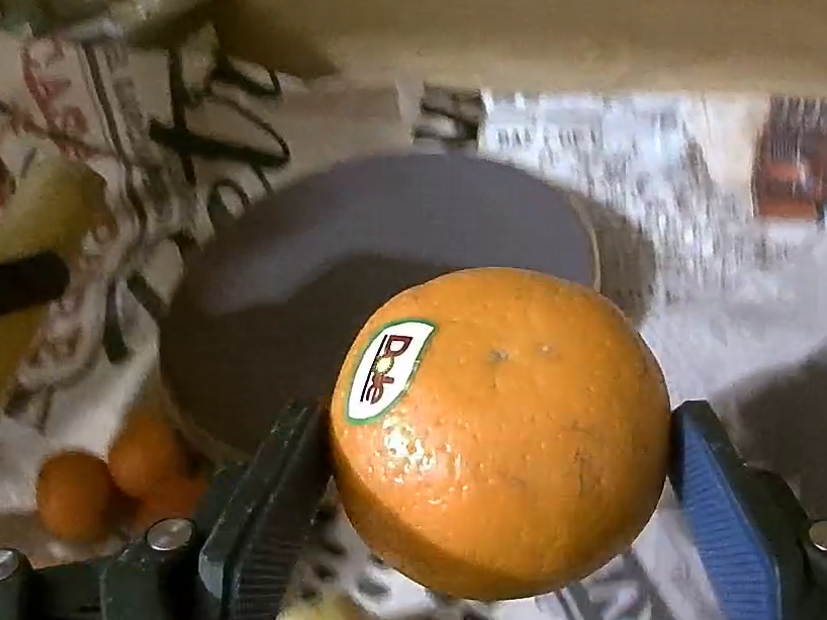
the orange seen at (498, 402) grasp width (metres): 0.059
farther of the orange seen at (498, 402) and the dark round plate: dark round plate
